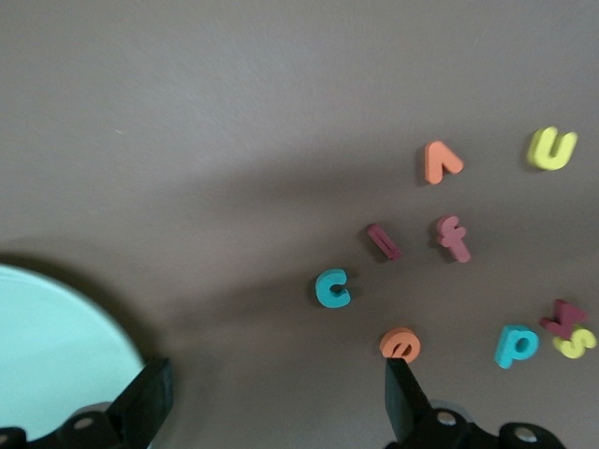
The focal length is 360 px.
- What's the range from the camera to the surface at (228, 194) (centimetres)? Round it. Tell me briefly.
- The camera is 22 cm from the surface at (228, 194).
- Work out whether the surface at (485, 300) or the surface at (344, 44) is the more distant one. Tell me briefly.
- It's the surface at (485, 300).
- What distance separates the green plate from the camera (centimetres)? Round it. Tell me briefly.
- I'd say 23 cm.
